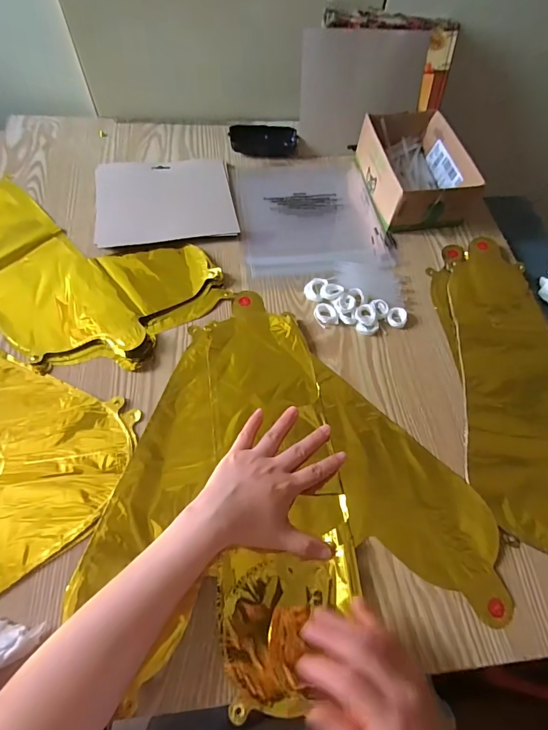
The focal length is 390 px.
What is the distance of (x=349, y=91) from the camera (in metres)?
0.63

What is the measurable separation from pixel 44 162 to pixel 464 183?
652 millimetres

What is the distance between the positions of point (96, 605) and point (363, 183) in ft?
2.14

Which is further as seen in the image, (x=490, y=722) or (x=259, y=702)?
(x=490, y=722)

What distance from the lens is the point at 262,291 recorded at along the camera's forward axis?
525 millimetres

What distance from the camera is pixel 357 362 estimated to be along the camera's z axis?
47.8 centimetres

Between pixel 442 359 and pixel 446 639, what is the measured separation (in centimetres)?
29.2

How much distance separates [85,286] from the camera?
501 millimetres

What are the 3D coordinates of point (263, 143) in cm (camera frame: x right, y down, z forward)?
(-1.8, -37.3, 66.1)

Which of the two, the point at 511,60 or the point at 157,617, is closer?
the point at 157,617

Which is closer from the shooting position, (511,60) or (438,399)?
(438,399)

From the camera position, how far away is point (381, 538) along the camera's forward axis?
384 millimetres

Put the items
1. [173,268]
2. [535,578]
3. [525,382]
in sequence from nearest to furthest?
[535,578] → [525,382] → [173,268]

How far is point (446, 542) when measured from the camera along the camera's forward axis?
383mm

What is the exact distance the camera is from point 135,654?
302mm

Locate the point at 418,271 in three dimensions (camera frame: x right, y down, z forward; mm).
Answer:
(204, -132, 556)

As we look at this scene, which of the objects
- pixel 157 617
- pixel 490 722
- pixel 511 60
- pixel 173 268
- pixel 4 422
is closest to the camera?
pixel 157 617

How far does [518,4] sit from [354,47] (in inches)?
14.20

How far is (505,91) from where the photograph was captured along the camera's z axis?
792 mm

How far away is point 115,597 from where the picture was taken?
300 mm

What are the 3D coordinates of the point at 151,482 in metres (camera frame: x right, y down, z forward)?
(-0.123, 0.118, 0.395)

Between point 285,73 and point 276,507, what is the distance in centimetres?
71.0

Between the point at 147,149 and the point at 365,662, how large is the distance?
742 mm
